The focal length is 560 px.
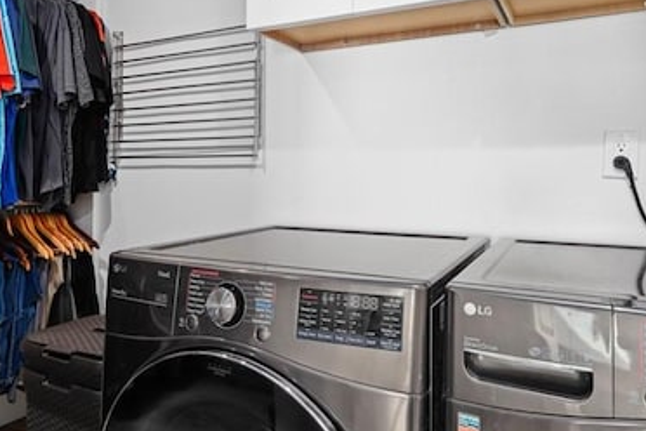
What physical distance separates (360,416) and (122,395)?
1.70ft

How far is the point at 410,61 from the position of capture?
1.68 m

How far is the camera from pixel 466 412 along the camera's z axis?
2.90 feet

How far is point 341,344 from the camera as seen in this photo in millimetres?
940

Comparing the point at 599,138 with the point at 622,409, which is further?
the point at 599,138

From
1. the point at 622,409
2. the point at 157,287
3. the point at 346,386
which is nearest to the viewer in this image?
the point at 622,409

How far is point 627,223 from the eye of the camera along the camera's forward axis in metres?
1.44

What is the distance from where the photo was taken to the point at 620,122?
4.71ft

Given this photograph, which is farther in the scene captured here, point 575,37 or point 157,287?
point 575,37

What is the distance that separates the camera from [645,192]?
1.42 meters

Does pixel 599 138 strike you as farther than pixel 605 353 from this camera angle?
Yes

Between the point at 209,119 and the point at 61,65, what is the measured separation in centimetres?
55

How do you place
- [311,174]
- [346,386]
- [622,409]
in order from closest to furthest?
1. [622,409]
2. [346,386]
3. [311,174]

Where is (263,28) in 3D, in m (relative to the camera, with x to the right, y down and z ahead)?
(-0.17, -0.51, 1.52)

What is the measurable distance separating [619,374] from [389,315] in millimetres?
325

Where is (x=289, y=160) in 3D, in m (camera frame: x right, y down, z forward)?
(-0.12, -0.19, 1.88)

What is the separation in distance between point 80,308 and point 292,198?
3.36 feet

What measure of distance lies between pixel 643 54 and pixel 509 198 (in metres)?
0.48

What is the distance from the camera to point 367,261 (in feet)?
3.86

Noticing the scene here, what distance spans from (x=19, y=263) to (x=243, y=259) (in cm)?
129

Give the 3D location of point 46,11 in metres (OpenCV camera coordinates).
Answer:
(-1.00, -0.73, 1.96)

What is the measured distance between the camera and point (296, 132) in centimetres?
187

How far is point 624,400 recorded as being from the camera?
774 millimetres
